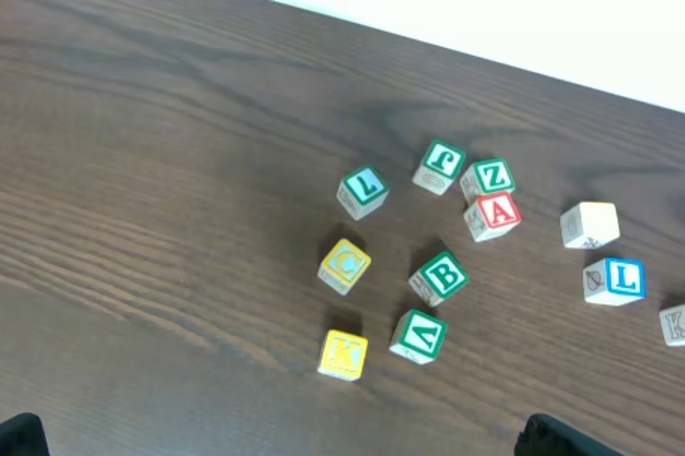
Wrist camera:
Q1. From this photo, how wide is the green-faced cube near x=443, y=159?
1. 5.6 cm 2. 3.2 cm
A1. 2.

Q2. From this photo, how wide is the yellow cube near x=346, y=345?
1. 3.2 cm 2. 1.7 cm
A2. 1.

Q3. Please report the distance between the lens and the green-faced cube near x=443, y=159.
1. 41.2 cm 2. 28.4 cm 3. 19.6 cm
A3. 1.

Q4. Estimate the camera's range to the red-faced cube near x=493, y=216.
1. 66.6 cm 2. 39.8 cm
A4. 2.

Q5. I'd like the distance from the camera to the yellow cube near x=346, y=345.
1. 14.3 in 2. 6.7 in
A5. 1.

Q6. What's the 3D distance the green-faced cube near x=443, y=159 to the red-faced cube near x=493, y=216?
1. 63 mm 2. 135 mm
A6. 1.

